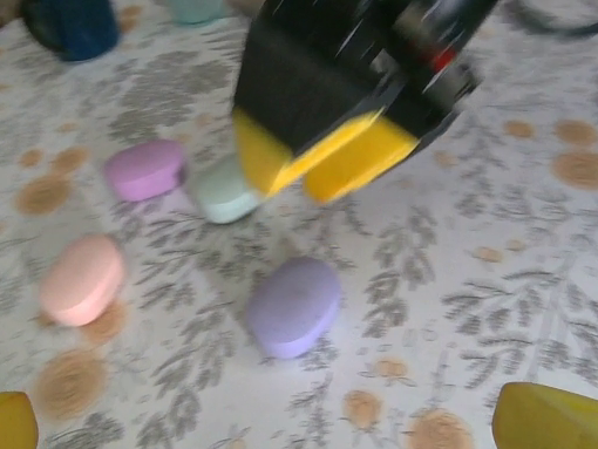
Of the mint case @ x=225, y=191 and the lilac case @ x=293, y=305, the one in front from the camera's view is the lilac case.
The lilac case @ x=293, y=305 and the mint case @ x=225, y=191 are ten centimetres apart.
The physical width of the lilac case @ x=293, y=305 comes out to six centimetres.
